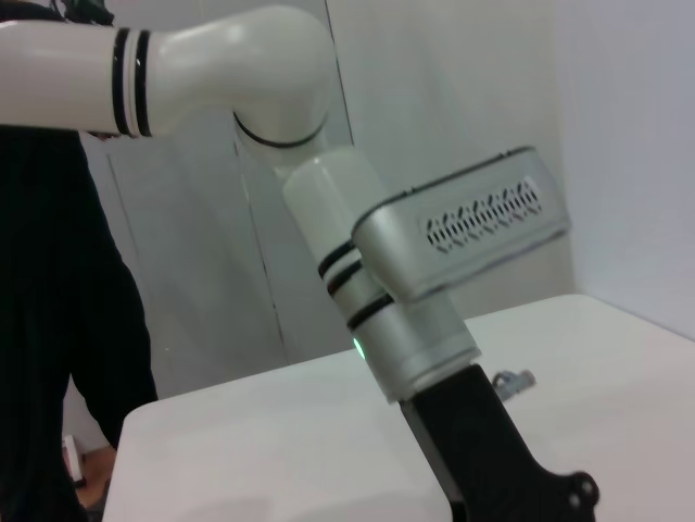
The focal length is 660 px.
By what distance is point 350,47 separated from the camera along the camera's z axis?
1.759m

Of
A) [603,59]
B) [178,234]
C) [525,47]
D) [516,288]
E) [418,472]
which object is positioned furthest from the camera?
[178,234]

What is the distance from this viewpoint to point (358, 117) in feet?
6.009

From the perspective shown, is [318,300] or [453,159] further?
[318,300]

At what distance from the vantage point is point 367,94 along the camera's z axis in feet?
5.642

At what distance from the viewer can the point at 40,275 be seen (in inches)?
47.70

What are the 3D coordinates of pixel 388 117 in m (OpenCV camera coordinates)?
(0.083, -0.359, 1.626)

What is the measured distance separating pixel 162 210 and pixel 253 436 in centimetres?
133.3

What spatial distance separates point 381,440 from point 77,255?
2.907 feet

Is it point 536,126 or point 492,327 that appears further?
point 536,126

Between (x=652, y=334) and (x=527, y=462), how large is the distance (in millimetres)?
432

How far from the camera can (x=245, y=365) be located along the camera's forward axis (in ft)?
6.613

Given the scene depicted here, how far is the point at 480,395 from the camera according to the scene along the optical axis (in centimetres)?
34.0

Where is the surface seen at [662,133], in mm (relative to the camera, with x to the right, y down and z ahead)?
(300, -127, 645)

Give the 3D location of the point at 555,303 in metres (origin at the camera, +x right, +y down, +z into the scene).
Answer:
(0.250, 0.050, 0.820)

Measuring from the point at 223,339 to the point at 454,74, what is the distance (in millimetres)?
1101

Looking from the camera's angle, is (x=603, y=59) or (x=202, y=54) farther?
(x=603, y=59)

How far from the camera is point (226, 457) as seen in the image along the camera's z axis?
0.602 m

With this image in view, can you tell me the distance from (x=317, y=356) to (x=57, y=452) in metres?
0.878

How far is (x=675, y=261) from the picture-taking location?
2.191 ft

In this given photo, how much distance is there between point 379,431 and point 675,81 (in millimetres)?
422

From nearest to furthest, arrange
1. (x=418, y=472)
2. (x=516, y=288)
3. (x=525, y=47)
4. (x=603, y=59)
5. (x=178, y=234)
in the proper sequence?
(x=418, y=472) → (x=603, y=59) → (x=525, y=47) → (x=516, y=288) → (x=178, y=234)

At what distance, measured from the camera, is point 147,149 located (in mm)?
1802
